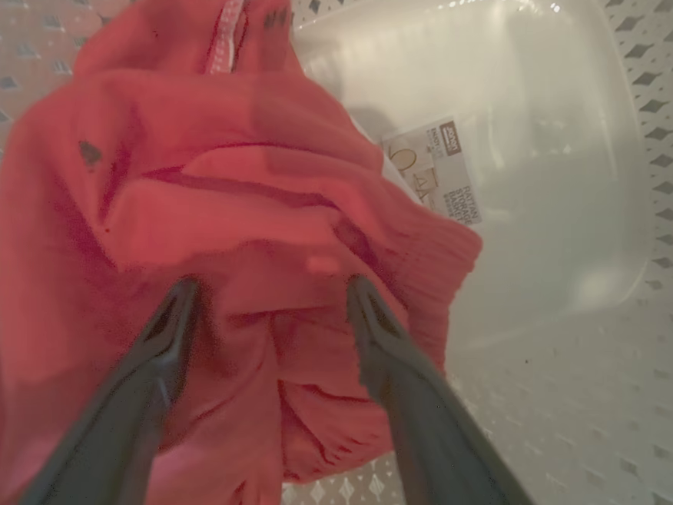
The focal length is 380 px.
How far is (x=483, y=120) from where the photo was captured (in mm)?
211

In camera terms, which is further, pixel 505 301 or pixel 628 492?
pixel 505 301

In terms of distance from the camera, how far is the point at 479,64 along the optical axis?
0.203 metres

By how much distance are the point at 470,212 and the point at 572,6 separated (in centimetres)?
10.0

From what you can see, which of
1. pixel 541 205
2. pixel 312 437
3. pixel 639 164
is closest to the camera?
pixel 312 437

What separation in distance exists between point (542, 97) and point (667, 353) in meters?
0.130

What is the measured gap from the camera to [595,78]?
176mm

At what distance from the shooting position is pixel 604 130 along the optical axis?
18.4 cm

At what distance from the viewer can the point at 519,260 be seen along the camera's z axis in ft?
0.731

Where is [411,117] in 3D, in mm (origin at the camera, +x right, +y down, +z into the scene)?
(40, -73, 210)

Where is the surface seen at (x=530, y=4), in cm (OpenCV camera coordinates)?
(8.3, -10.6, 16.7)

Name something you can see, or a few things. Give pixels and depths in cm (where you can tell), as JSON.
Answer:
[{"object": "clothes", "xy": [196, 192]}, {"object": "paper label", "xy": [438, 170], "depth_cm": 21.5}]

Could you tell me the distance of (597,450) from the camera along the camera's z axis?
16.7 cm

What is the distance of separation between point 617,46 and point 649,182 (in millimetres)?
58

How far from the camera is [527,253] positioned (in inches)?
8.75

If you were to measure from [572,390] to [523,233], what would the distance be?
82mm

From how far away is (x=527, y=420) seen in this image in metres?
0.192

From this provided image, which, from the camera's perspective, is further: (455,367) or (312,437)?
(455,367)
